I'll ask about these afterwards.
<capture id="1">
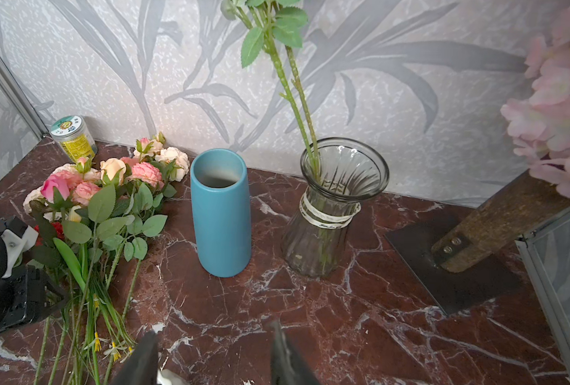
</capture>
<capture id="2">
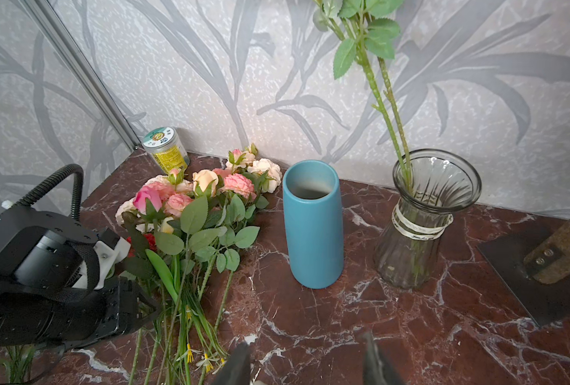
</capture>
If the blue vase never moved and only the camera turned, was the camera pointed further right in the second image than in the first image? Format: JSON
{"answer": "no"}

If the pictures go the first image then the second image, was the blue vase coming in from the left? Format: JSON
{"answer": "yes"}

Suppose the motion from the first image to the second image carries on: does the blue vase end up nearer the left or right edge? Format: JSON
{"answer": "right"}

